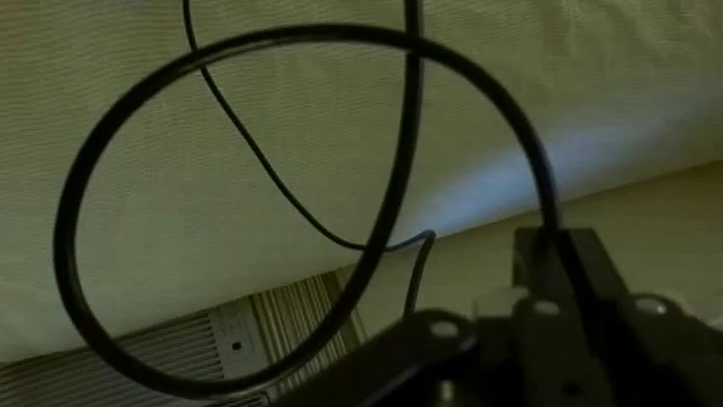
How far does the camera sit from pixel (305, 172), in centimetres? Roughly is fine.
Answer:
100 centimetres
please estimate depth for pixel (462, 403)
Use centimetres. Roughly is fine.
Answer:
12 centimetres
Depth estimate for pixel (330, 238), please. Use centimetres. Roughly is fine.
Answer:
115 centimetres
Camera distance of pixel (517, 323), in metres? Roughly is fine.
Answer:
0.12 metres
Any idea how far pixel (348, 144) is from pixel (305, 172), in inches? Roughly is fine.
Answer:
3 inches
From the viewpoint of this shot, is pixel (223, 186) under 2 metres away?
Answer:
Yep
